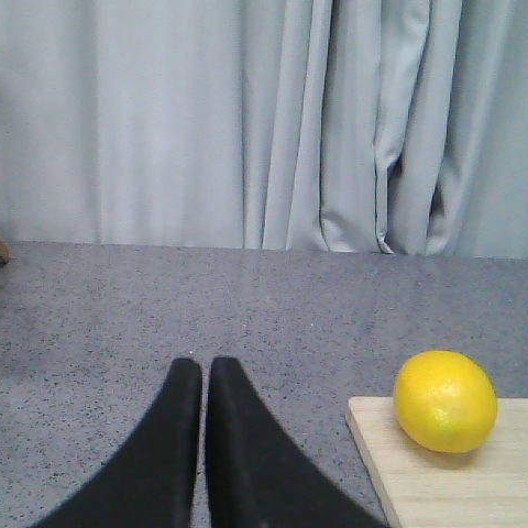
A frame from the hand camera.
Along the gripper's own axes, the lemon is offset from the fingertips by 157mm right, 147mm down and 194mm forward.
